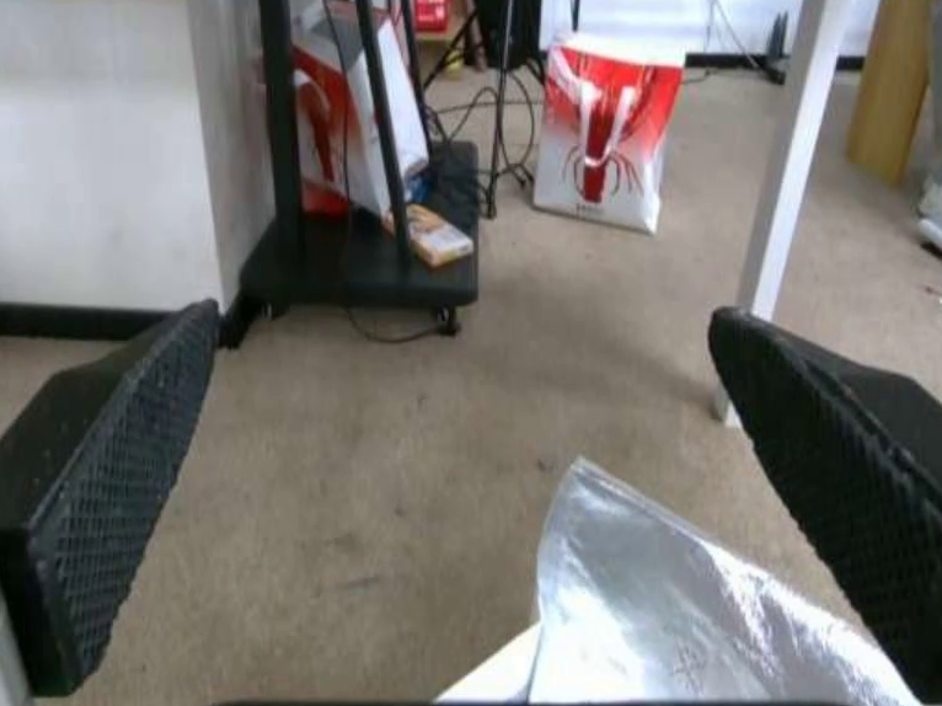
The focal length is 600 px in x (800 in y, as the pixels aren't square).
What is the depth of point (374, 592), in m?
0.68
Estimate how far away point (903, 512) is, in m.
0.08
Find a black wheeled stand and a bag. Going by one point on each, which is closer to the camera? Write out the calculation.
Black wheeled stand: pixel (308, 258), depth ≈ 111.5 cm
Bag: pixel (606, 96), depth ≈ 133.8 cm
Comparison: 111.5 < 133.8
Closer to the camera: black wheeled stand
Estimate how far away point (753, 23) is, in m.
2.72
